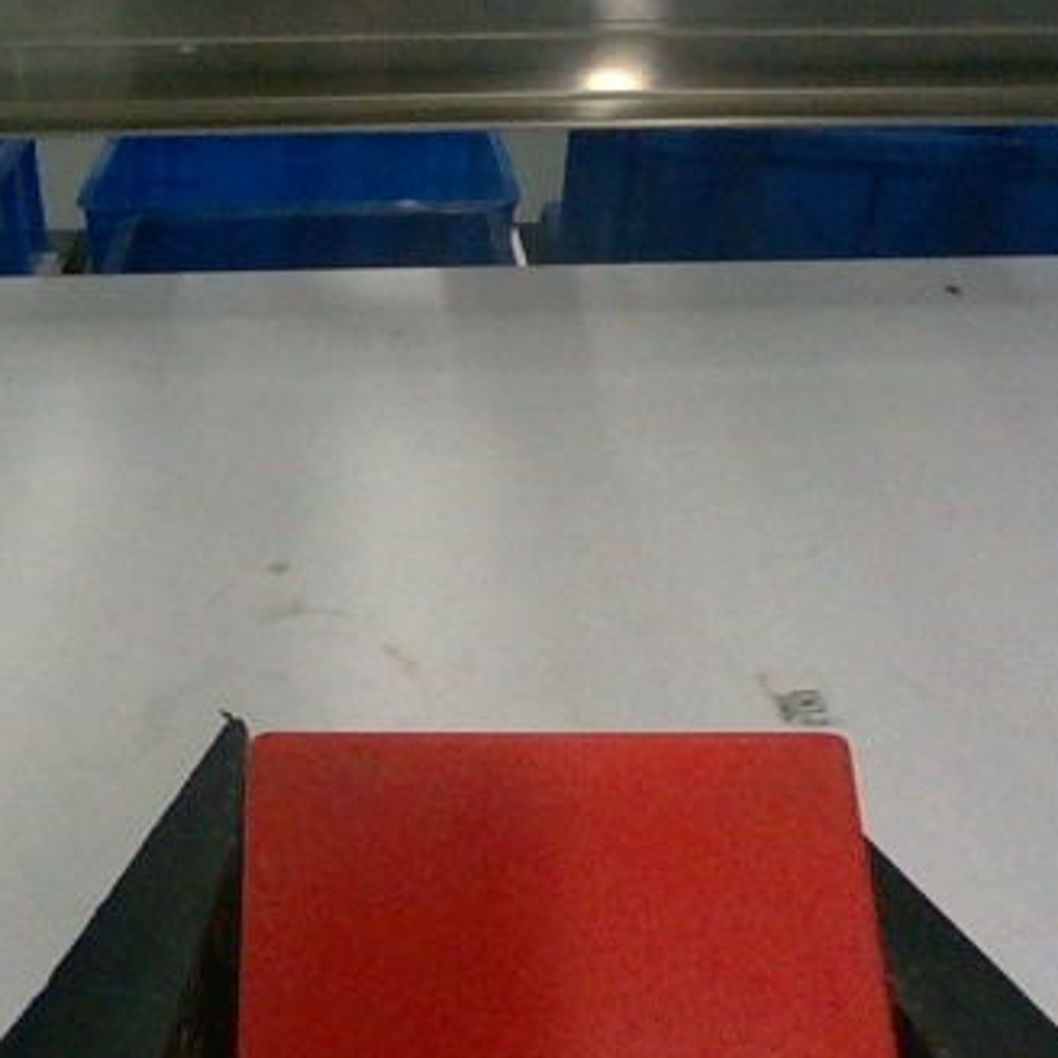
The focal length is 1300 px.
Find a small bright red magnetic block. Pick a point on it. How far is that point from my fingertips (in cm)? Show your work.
Where the fingertips would meet: at (504, 783), depth ≈ 10.1 cm
Small bright red magnetic block: at (562, 978), depth ≈ 6.8 cm
Ahead = object depth − fingertip depth = 6.8 − 10.1 = -3.3 cm
Right of the fingertips ≈ 0.0 cm
Down from the fingertips ≈ 0.3 cm
Straight-line distance = √(ahead² + right² + down²) = √((-3.3)² + 0.0² + 0.3²) = 3.3 cm
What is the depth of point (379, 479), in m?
0.439
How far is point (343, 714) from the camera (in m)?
0.365
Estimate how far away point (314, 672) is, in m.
0.376
